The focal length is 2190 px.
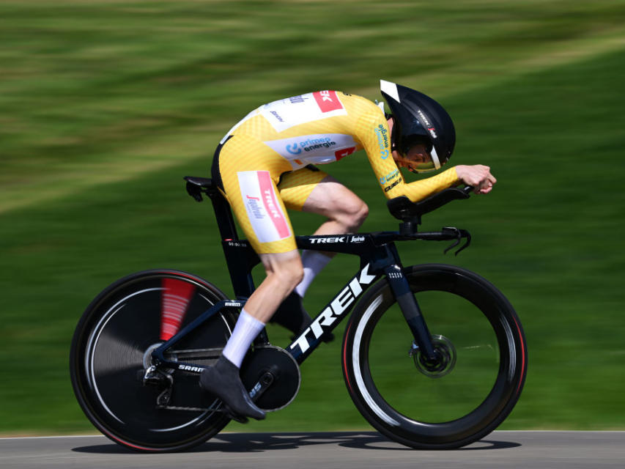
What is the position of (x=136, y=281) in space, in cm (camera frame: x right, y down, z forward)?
(-89, 24, 1105)

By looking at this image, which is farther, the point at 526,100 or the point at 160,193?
the point at 526,100

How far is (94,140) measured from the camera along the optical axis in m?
26.3

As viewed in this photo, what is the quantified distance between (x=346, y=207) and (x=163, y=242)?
8562mm

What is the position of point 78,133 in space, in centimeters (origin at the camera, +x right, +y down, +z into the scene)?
(-284, -122, 2666)

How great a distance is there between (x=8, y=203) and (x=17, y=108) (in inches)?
251

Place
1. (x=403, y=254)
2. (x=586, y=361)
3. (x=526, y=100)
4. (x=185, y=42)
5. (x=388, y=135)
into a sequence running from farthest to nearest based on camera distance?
(x=185, y=42) → (x=526, y=100) → (x=403, y=254) → (x=586, y=361) → (x=388, y=135)

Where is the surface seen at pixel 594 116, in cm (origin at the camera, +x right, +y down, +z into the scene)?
(309, -129, 2399)

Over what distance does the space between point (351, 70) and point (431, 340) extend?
20.1 metres

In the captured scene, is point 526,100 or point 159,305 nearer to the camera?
point 159,305

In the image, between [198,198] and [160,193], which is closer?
[198,198]

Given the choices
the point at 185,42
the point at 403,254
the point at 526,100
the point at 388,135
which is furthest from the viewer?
the point at 185,42

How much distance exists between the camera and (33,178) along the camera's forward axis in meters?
23.7

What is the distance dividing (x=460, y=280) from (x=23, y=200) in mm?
12381

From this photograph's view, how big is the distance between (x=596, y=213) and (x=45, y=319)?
534 cm

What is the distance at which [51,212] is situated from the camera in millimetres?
21206

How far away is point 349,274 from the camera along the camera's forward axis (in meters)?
17.6

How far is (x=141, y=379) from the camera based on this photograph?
11.0 m

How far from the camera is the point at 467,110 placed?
2527 cm

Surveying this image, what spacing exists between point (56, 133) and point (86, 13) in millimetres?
11421

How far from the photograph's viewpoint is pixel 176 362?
10872 mm

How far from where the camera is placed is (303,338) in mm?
10665

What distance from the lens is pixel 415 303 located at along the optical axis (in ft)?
34.5
